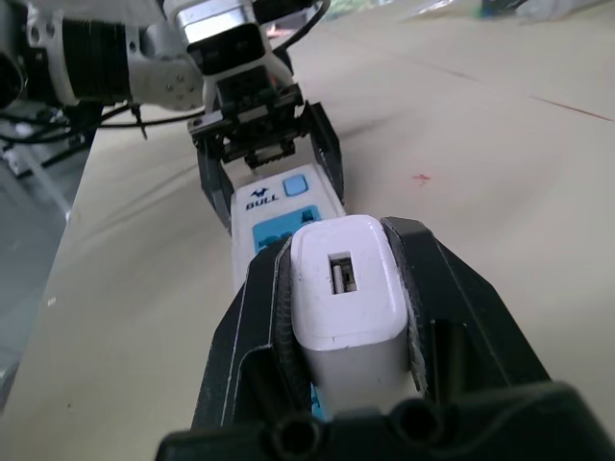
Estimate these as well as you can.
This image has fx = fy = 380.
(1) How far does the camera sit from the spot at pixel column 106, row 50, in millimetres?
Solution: 258
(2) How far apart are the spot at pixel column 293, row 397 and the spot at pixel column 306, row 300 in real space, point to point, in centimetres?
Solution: 1.9
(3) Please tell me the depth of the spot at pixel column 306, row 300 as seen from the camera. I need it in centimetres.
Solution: 7.7
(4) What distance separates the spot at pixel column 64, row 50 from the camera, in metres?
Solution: 0.249
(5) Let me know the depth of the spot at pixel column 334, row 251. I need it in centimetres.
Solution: 8.6
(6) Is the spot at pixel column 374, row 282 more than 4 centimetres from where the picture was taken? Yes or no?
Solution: Yes
